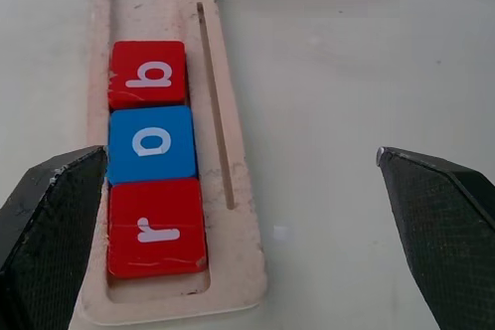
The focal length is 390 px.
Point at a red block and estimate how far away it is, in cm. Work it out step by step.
Location: (147, 70)
Edges: (109, 75), (185, 75)
Span in pixels = 185 - 109 = 76 px
Actual span: about 3.2 cm
Distance = focal length * actual span / span in pixels = 390 * 3.2 / 76 = 16.4 cm
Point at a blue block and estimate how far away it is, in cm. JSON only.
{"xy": [152, 148], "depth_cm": 14.9}
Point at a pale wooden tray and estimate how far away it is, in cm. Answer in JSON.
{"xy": [159, 2], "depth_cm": 20.1}
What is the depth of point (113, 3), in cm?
20.0
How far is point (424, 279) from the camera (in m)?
0.082
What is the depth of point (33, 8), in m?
0.197
